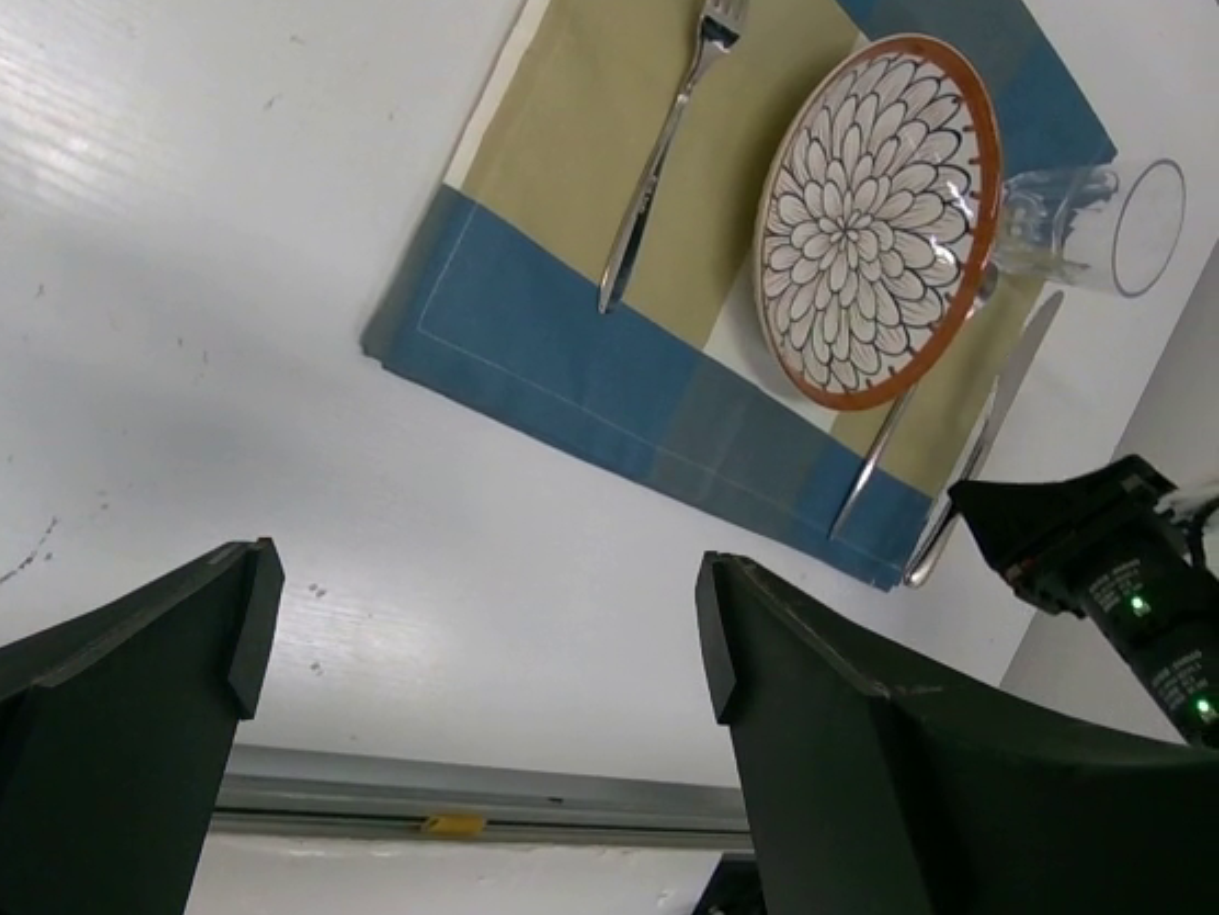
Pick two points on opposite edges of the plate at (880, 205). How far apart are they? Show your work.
Actual size ≈ 20.5 cm
Opposite edges: (830, 407), (923, 35)
Size in the image = √((923 − 830)² + (407 − 35)²) = 383 px
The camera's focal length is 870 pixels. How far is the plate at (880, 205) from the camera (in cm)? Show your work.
Depth = focal length × actual size / size in the image = 870 × 20.5 / 383 = 46.6 cm
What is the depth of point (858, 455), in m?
0.585
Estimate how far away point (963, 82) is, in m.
0.483
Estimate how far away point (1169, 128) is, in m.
0.674
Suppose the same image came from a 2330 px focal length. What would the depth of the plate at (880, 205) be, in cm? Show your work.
Depth = focal length × actual size / size in the image = 2330 × 20.5 / 383 = 124.7 cm
